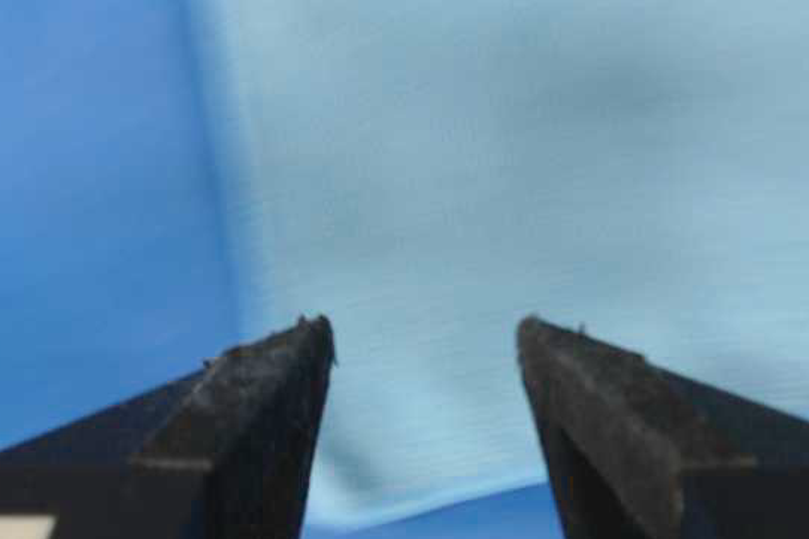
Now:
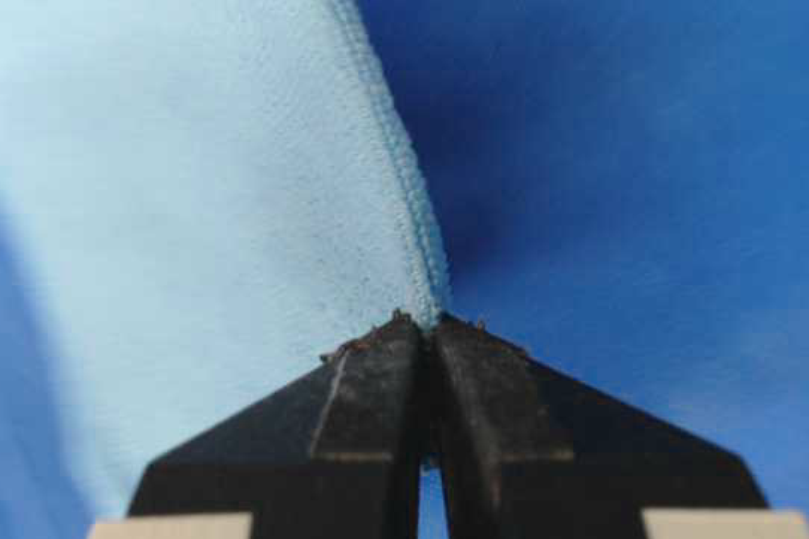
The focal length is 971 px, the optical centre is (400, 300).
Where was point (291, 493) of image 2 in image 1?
on the gripper
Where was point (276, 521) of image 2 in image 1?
on the gripper
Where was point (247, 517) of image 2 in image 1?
on the gripper
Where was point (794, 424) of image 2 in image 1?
out of view
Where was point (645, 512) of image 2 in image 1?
on the gripper
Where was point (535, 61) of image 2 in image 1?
out of view
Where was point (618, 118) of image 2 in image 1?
out of view
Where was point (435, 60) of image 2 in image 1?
out of view
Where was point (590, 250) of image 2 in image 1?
out of view
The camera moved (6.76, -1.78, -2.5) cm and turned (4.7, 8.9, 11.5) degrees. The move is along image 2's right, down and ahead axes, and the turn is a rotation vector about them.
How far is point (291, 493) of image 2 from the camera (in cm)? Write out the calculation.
Same point in image 1: it moves with the camera, so can't triangulate
Depth ≈ 8.1 cm
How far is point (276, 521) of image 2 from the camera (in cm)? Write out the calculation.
Same point in image 1: it moves with the camera, so can't triangulate
Depth ≈ 7.8 cm
